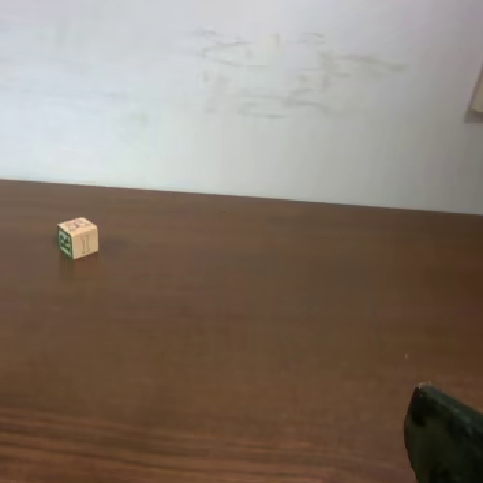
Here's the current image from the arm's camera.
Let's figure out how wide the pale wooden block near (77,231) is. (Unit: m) Something like 0.039 m.
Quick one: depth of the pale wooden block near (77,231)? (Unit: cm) The pale wooden block near (77,231) sits about 45.3 cm away.
